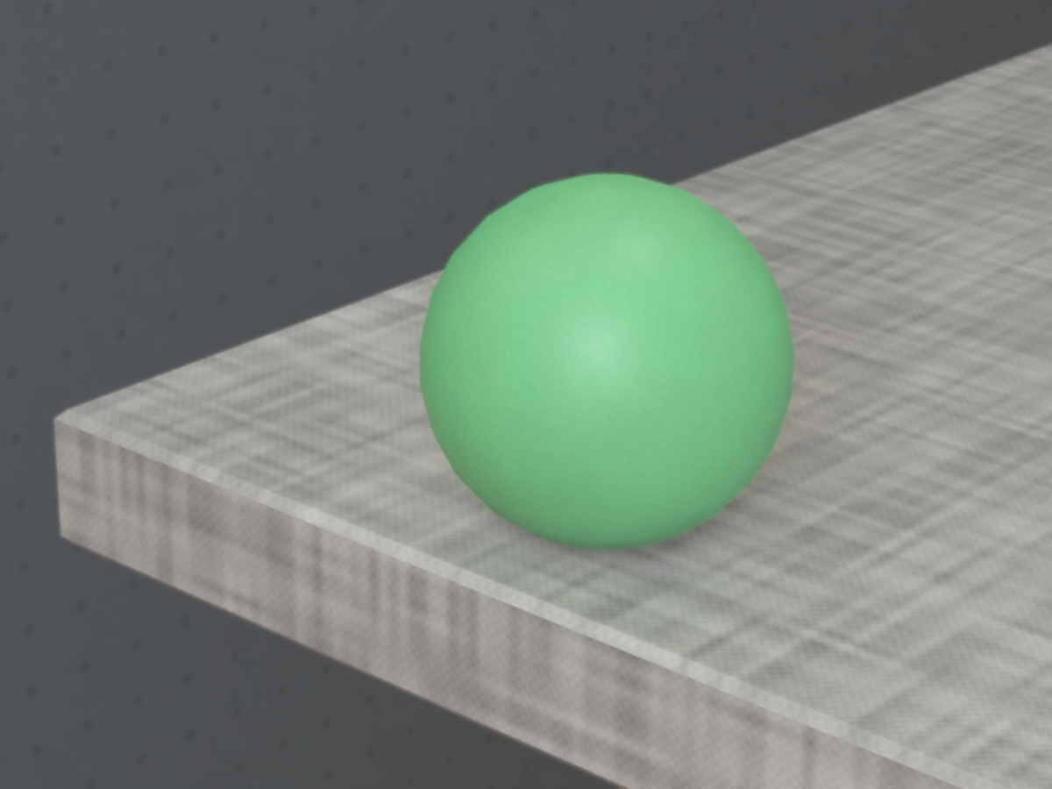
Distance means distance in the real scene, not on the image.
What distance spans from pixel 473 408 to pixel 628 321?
32 mm

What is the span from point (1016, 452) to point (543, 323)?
12.4 centimetres

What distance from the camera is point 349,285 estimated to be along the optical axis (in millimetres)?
1041

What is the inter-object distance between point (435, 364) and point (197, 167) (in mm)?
490

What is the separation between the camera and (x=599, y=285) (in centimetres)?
47.5

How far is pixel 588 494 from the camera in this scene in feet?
1.578

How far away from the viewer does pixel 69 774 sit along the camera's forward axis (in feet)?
3.270

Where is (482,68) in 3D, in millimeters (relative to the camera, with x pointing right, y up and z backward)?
(-16, 122, -1066)

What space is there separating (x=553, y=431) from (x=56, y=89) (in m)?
0.472

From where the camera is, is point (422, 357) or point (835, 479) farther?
point (835, 479)

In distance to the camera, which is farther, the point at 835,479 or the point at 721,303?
the point at 835,479

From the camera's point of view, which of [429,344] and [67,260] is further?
[67,260]

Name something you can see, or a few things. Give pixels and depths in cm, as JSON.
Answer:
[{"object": "ball", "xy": [607, 361], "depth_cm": 47.2}]

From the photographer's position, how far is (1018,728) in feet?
1.483

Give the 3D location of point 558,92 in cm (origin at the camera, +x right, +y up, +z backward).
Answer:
(1.3, 11.8, -110.4)

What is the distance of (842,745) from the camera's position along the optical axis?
45.3cm

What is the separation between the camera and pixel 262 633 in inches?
41.54

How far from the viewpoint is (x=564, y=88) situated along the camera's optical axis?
110.6 cm
